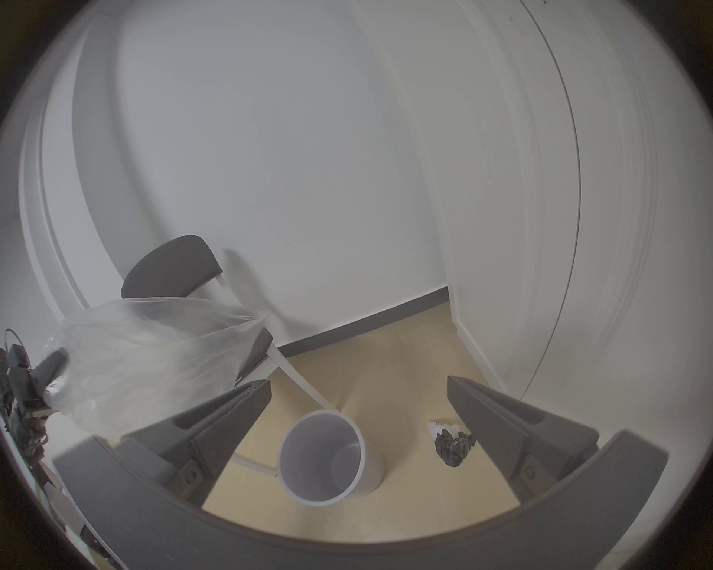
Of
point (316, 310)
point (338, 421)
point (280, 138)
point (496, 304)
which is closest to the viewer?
point (496, 304)

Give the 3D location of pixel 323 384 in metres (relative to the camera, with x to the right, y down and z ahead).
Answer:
(-0.149, 0.434, 0.781)

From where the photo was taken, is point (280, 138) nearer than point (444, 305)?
Yes

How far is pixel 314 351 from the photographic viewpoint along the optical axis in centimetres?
97.5

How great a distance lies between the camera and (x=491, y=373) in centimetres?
44.3

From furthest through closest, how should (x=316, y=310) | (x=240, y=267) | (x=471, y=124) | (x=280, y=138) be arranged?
(x=316, y=310) → (x=240, y=267) → (x=280, y=138) → (x=471, y=124)

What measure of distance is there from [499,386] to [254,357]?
2.066 ft

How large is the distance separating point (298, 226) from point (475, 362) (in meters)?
0.82

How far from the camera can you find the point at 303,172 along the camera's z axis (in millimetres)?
591

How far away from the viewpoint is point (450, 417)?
48.7 cm

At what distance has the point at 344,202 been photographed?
0.66 m

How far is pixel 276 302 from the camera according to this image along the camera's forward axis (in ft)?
2.74

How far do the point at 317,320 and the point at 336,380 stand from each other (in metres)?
0.29

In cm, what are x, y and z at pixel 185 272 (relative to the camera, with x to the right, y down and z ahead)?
(-61.1, -4.7, 54.0)

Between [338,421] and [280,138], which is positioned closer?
[338,421]

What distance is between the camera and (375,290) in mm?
845

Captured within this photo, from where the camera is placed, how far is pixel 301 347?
0.97 m

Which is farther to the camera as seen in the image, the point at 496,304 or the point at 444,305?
the point at 444,305

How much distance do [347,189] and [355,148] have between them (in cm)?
14.6

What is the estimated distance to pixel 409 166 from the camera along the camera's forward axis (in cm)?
60.6

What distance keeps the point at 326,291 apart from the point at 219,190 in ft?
1.95

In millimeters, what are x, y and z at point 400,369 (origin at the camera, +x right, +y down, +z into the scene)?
(172, 330, 708)

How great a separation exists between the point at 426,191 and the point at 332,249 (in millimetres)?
420
